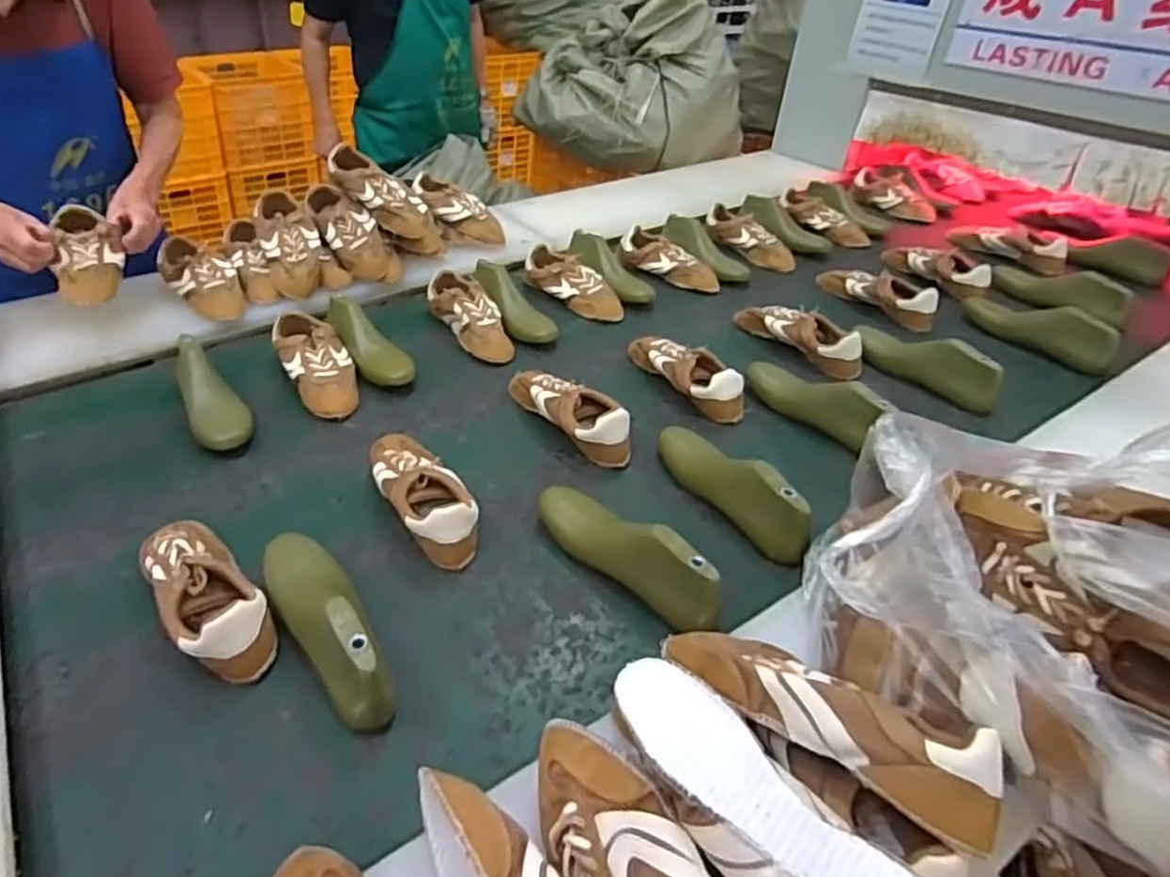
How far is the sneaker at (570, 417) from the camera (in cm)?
101.8
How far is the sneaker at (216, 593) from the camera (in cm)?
72.9
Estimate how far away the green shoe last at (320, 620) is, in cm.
70.2
